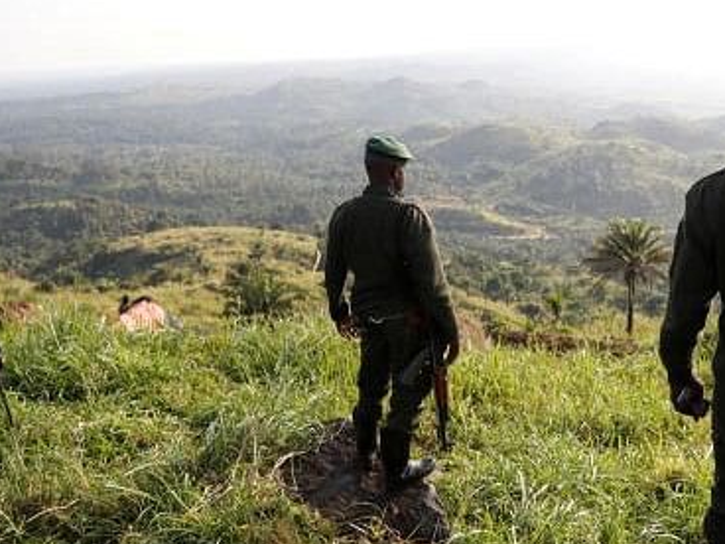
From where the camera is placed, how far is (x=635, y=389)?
8238 millimetres

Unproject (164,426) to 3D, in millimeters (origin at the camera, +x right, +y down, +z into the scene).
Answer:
(-1584, 1246, 6668)

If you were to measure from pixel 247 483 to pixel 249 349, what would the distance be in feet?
12.5

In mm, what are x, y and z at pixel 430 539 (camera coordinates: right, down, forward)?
(396, 1555, 4692)

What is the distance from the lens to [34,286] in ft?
119

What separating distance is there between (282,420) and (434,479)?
3.74 feet

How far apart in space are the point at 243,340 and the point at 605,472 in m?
4.52

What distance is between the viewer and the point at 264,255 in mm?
81008

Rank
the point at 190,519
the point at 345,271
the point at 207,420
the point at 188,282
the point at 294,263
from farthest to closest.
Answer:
the point at 294,263 → the point at 188,282 → the point at 207,420 → the point at 345,271 → the point at 190,519

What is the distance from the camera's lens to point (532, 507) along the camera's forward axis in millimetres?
4698

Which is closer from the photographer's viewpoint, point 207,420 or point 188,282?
point 207,420

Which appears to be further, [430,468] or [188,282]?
[188,282]

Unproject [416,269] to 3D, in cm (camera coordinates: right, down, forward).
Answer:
(33, -2, 493)

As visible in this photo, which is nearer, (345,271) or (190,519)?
(190,519)

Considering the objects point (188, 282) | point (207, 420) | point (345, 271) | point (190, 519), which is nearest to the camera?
point (190, 519)

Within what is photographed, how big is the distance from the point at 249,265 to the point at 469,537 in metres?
58.3

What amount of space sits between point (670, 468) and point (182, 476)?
330 centimetres

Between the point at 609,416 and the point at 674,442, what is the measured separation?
2.22 ft

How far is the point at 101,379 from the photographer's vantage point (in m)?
7.69

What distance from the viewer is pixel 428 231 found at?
16.2 feet

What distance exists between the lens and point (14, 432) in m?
6.14

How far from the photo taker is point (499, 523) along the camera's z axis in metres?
4.83

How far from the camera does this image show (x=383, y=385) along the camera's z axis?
5.30 metres
